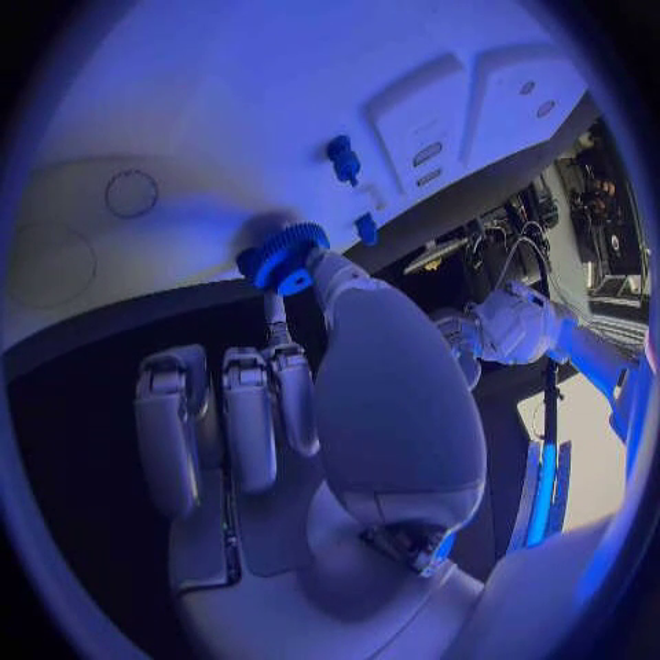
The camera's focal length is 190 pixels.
Query: What distance is the small blue peg at 343,158 from the camera at? [cm]
Result: ~7.9 cm
Query: Based on this photo, what's the distance between the point at 344,167 and the small blue peg at 343,158? [cm]
Result: ~0.4 cm
Query: I want to know how far the point at 344,167 is from the camera. [cm]
Result: ~8.0 cm
Query: Give me the depth of the point at 374,129. [cm]
Result: ~7.5 cm
Query: Nearer to camera: the point at 171,255, or the point at 319,194?
Result: the point at 171,255
Query: The point at 260,179 closer than the point at 360,234? Answer yes or no.
Result: yes
